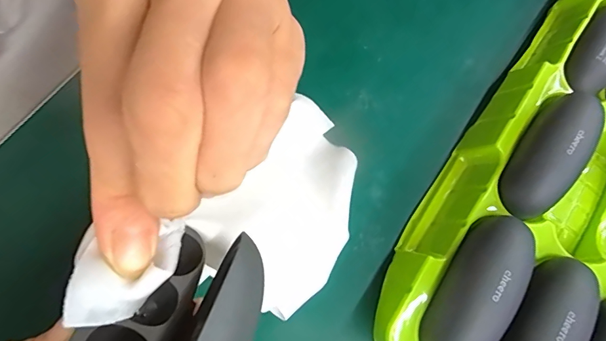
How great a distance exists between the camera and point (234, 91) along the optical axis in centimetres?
9.9

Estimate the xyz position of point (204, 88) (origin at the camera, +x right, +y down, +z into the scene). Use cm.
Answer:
(-2.3, -1.9, 10.0)

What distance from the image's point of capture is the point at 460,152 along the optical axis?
21.6cm

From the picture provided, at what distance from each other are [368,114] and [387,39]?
0.05 metres

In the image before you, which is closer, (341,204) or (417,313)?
(417,313)

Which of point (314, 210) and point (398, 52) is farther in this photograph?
point (398, 52)

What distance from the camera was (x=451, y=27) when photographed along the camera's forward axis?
9.62 inches

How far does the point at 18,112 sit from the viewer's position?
29.5cm

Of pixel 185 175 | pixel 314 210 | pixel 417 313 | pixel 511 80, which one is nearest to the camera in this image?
pixel 185 175

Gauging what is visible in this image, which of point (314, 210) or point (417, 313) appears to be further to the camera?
point (314, 210)

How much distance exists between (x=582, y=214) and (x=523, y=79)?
0.08m

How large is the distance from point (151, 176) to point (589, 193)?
21.8 centimetres

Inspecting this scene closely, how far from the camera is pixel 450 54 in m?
0.24

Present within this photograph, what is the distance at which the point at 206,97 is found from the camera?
100mm

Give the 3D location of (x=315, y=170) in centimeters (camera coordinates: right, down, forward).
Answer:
(0.6, 0.0, 20.4)

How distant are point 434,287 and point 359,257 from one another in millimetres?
42

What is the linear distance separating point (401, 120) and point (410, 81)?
0.081ft

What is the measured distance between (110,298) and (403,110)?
0.556 feet

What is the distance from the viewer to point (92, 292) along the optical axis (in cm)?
11.6

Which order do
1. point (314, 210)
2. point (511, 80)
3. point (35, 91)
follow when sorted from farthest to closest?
point (35, 91) → point (511, 80) → point (314, 210)

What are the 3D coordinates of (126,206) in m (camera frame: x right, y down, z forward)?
(-0.049, 0.010, 0.119)

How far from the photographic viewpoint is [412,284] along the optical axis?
0.575 feet

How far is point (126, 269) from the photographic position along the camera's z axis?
4.73 inches
